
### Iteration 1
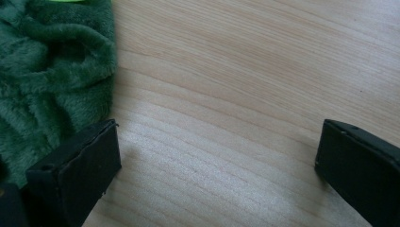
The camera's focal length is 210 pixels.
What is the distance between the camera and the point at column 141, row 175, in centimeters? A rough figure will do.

About 9 cm.

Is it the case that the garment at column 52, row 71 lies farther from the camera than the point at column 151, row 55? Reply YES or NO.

NO.

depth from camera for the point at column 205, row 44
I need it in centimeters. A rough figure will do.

About 13 cm from the camera.


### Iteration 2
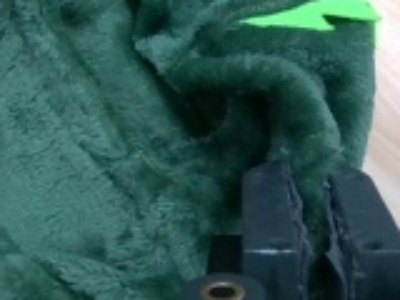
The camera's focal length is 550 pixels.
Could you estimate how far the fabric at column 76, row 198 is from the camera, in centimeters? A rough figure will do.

Roughly 11 cm from the viewpoint.

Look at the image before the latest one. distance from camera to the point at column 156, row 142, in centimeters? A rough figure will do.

Somewhere near 10 cm.

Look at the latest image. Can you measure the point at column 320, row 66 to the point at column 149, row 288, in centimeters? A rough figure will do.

Approximately 6 cm.

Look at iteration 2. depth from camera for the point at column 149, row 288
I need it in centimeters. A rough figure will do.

The point at column 149, row 288 sits about 10 cm away.

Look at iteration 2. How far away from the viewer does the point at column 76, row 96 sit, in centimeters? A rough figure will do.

Maybe 13 cm.

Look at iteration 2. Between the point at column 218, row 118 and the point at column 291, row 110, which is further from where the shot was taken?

The point at column 218, row 118 is deeper.

